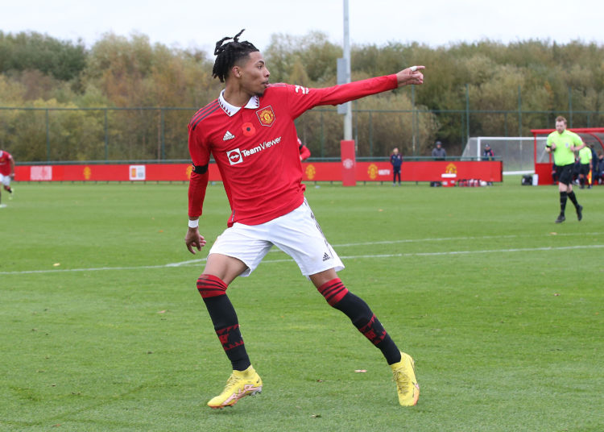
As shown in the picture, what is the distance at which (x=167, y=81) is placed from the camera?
71.9 metres

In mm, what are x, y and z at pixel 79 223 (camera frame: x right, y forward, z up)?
(-4889, 19734, -168)

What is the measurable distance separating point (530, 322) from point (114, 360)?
3427 millimetres

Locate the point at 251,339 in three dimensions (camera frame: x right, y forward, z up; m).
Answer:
(-0.39, 6.98, -0.96)

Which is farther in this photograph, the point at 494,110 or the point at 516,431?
the point at 494,110

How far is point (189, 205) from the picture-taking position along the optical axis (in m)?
5.81

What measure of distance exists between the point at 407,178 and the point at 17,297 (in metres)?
33.8

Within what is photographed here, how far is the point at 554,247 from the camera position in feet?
44.1

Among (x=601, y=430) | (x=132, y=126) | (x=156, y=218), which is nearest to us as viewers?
(x=601, y=430)

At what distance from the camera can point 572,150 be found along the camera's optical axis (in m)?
17.8

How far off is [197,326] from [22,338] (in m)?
1.41

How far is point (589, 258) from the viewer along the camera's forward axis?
39.2ft

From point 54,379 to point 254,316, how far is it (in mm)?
2558

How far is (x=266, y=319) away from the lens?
309 inches

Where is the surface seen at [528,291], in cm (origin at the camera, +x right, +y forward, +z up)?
(232, 920, -77)

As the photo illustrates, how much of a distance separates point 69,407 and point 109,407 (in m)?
0.22

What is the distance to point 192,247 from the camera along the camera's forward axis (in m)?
5.97

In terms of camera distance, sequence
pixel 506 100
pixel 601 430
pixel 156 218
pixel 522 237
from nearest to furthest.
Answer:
pixel 601 430 → pixel 522 237 → pixel 156 218 → pixel 506 100

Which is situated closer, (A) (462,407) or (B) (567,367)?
(A) (462,407)

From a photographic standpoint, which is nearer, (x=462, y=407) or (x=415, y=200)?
(x=462, y=407)

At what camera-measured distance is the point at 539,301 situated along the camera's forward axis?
858 centimetres

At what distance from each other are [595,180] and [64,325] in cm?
3552

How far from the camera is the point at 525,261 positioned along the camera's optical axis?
11719 mm
